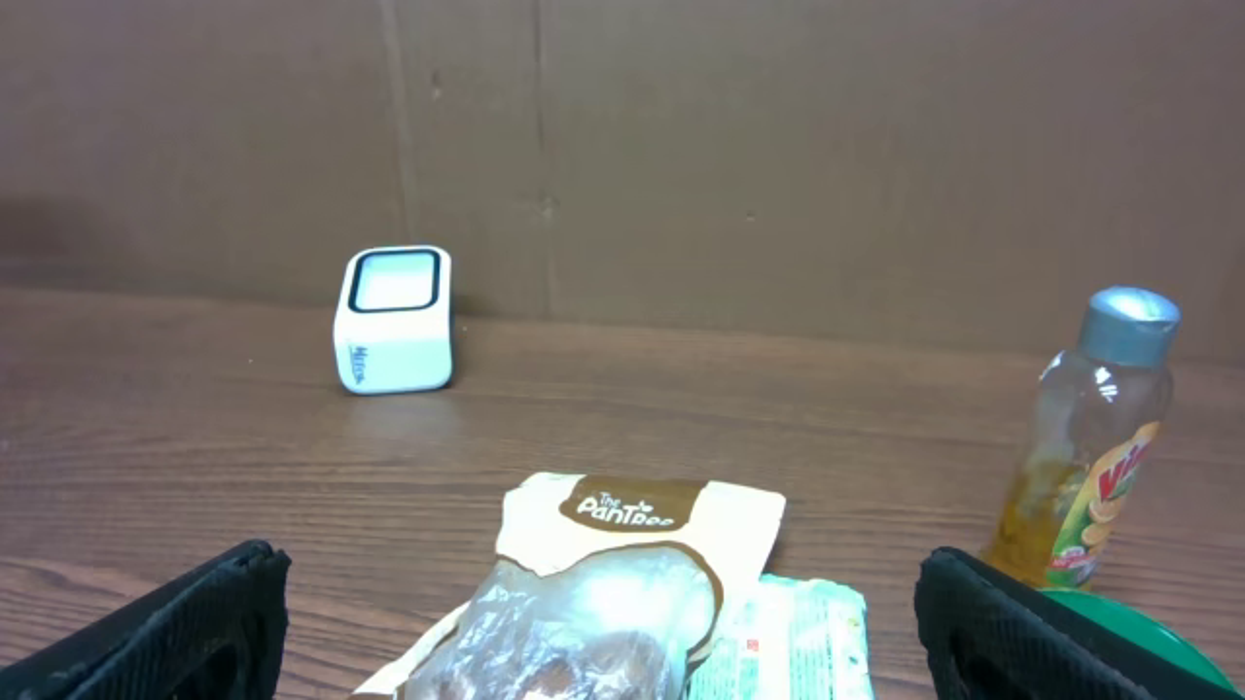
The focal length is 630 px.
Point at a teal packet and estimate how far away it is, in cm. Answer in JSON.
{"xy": [788, 632], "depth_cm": 27.4}
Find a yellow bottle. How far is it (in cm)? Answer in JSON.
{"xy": [1090, 457], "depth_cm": 27.1}
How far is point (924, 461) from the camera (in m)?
0.43
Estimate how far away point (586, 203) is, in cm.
59.7
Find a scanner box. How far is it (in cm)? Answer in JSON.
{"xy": [399, 321], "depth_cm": 49.8}
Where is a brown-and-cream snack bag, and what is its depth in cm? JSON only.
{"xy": [623, 566], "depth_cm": 28.8}
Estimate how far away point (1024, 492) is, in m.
0.30
